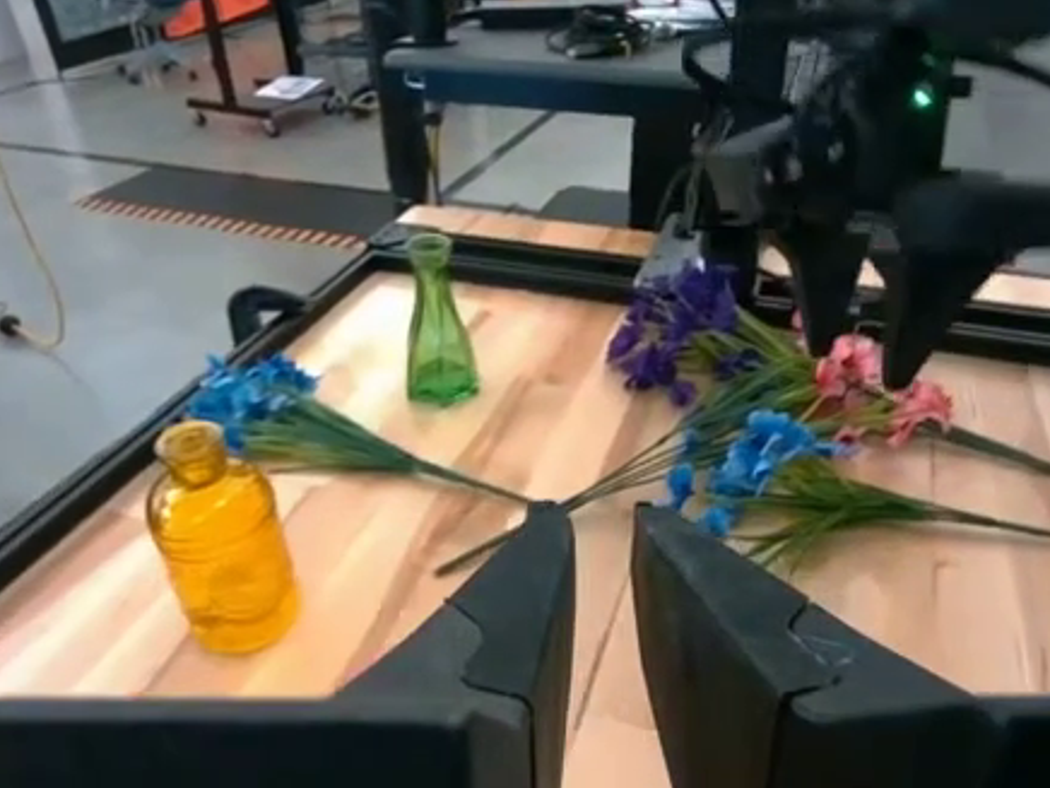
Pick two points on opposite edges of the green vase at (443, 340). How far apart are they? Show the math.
Actual span ≈ 13.5 cm
Opposite edges: (443, 237), (443, 406)
Apparent span = 406 - 237 = 169 px
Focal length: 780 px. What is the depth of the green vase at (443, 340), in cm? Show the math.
Depth = focal length · actual span / apparent span = 780 · 13.5 / 169 = 62.3 cm
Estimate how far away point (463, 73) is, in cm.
103.7
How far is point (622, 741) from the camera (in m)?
0.387
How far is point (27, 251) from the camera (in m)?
2.972
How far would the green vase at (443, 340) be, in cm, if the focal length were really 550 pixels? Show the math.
Depth = focal length · actual span / apparent span = 550 · 13.5 / 169 = 43.9 cm
